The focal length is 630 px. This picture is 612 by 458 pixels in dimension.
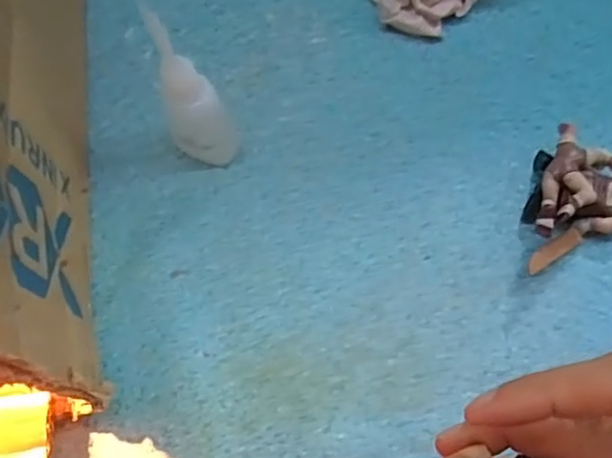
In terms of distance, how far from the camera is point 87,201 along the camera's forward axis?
336 millimetres

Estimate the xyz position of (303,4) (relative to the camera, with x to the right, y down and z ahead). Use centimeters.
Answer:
(0.0, -12.5, 37.4)

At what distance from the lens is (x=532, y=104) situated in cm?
33.7

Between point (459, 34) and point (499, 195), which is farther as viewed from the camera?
point (459, 34)

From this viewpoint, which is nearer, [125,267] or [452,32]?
[125,267]

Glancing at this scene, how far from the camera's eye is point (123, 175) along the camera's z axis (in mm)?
342

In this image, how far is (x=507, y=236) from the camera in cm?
31.1

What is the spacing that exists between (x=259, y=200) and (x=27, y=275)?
121 mm

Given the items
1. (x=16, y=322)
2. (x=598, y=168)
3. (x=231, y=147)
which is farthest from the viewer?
(x=231, y=147)

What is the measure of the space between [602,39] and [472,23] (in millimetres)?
72

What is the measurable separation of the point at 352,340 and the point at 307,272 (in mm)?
41

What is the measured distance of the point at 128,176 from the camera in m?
0.341

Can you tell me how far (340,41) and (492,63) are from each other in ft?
0.277

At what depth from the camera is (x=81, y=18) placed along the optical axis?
375 mm

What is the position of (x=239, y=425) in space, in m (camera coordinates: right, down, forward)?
(-0.030, 0.091, 0.287)

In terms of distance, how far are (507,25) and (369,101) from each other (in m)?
0.092

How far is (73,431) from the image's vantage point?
292 millimetres

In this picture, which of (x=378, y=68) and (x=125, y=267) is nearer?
(x=125, y=267)

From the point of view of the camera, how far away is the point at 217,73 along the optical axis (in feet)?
1.188

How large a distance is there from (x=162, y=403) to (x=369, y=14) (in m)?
0.236

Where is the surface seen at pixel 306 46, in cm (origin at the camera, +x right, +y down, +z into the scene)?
(0.2, -9.9, 36.4)

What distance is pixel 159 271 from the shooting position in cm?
31.9

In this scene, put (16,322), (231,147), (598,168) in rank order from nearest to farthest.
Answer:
(16,322), (598,168), (231,147)
